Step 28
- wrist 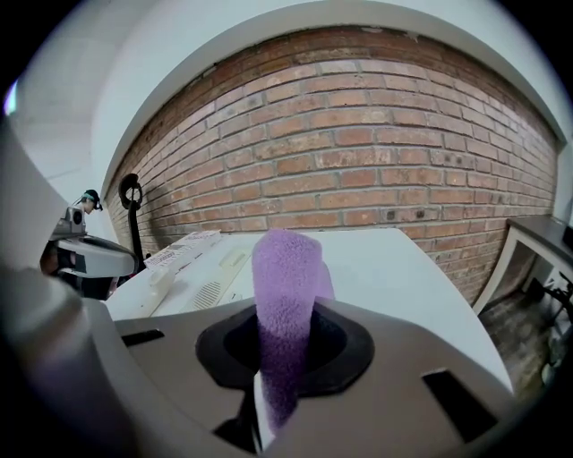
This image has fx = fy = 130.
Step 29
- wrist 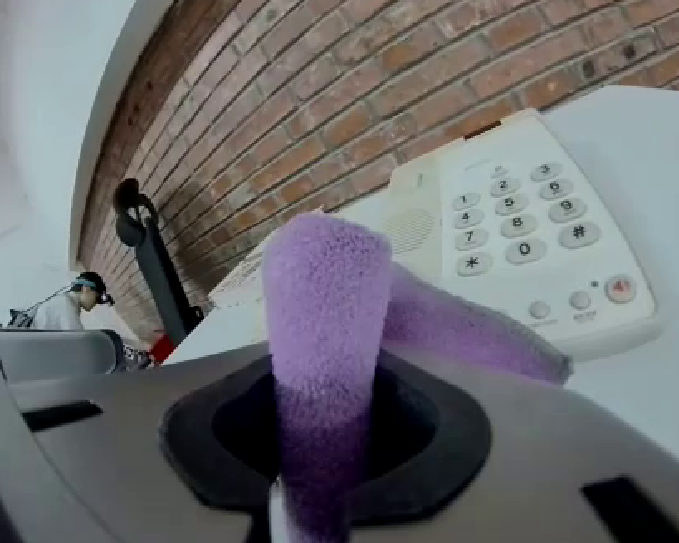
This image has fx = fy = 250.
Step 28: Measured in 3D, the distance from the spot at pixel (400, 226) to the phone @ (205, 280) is 0.528 metres.
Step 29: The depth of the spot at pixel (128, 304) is 1.730 metres.
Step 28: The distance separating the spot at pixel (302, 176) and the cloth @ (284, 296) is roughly 0.379 metres.
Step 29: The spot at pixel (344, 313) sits 0.072 metres from the camera.
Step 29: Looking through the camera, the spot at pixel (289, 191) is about 0.586 metres away.
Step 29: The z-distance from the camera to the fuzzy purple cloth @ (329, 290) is 0.072 metres.
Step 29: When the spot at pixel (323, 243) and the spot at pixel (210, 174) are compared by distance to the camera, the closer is the spot at pixel (323, 243).
